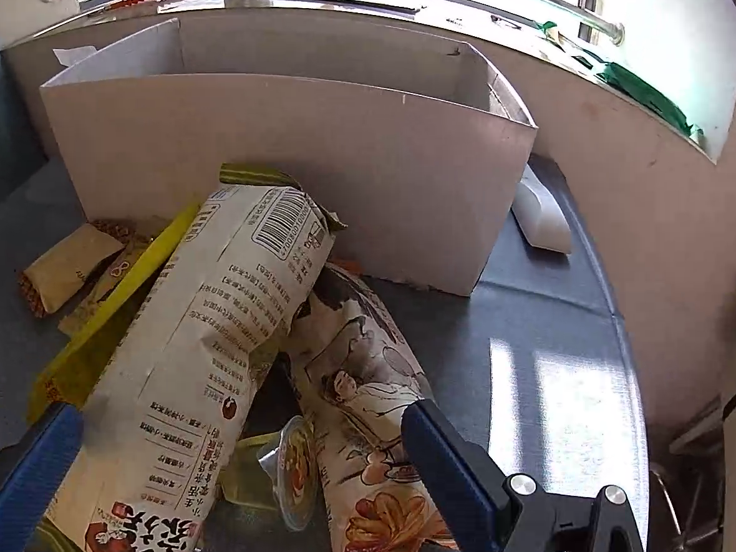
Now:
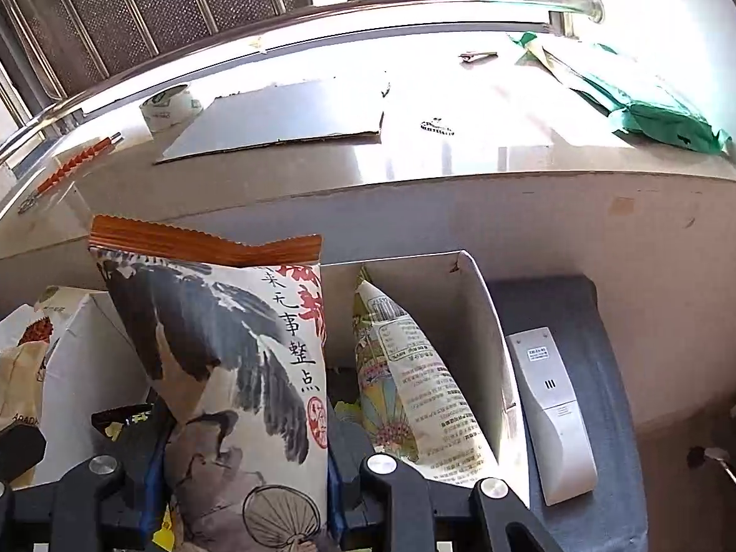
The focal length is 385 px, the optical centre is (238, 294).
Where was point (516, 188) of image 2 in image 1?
[512, 60]
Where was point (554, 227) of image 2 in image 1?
[534, 102]
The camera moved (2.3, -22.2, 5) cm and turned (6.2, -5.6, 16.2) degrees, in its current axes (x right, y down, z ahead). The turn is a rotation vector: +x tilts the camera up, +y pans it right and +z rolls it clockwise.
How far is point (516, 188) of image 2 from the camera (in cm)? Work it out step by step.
In image 1: (512, 60)
Lens distortion: too large to triangulate
Depth by eye ~ 23.8 cm
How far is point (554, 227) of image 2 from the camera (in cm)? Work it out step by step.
In image 1: (534, 102)
Lens distortion: too large to triangulate
Depth by eye ~ 24.9 cm
